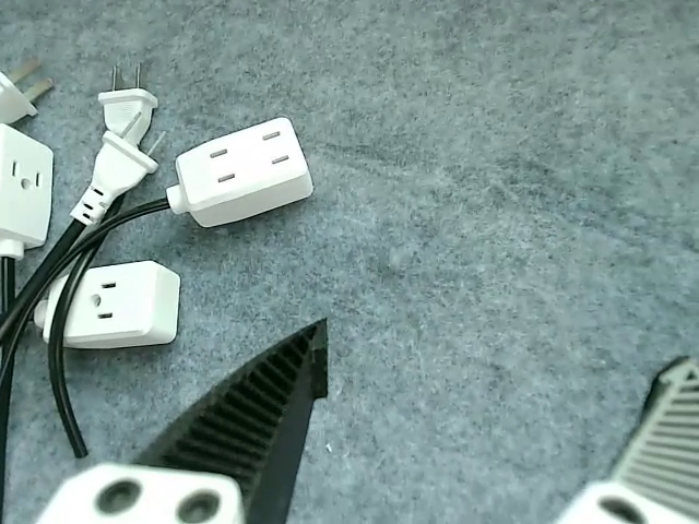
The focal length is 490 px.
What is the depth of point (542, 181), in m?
0.188
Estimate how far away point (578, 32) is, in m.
0.202
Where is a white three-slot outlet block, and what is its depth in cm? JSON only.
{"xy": [241, 173], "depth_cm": 18.6}
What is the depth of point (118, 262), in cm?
21.1
